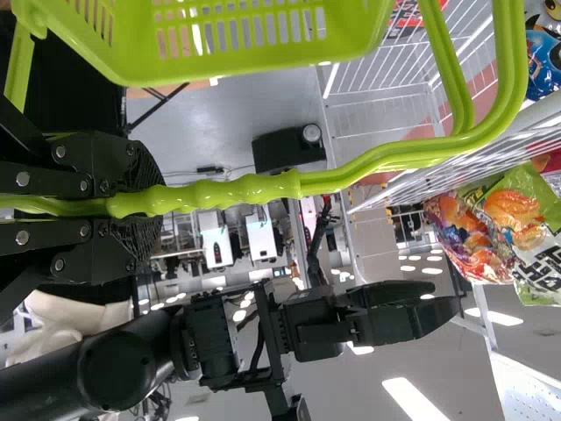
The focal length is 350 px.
Can you tell how much farther the camera is from point (474,40) than from point (521,175)? Roughly is fine. Answer: by 17 cm
which of point (479,232) and point (160,335) does the camera see from farther away Answer: I'd go with point (479,232).
If you measured from the camera, how much farther would point (526,169) be than point (108,376)? Roughly is fine. Answer: It's 15 cm deeper.
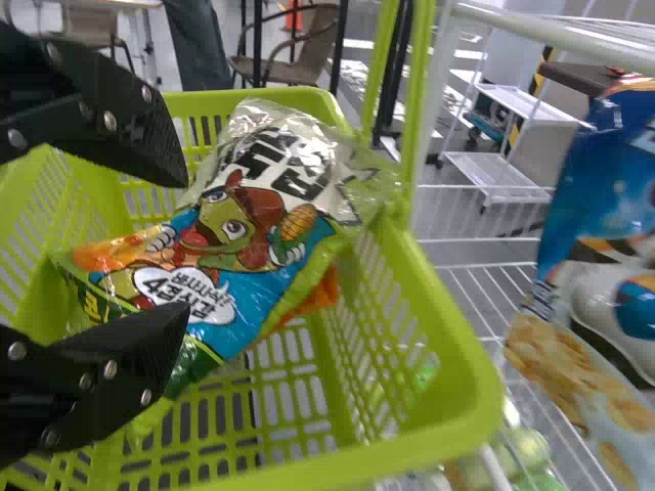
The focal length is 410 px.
which of point (604,306) and point (535,380) does the camera see from farther away Answer: I'd go with point (535,380).
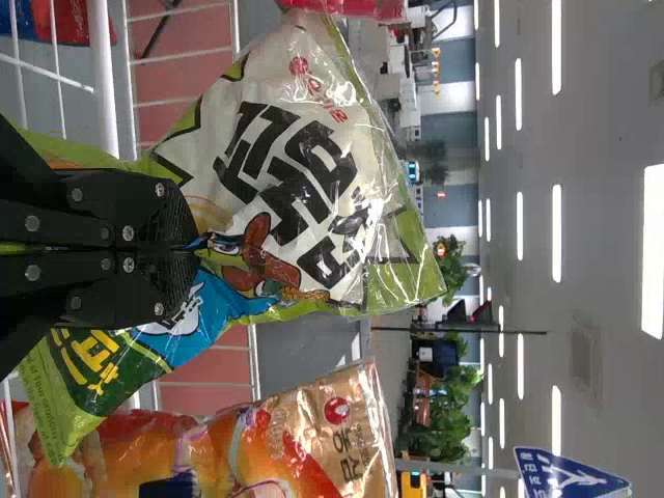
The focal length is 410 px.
which of point (29,196) and point (174,168) does the camera see from farther away Answer: I'd go with point (174,168).
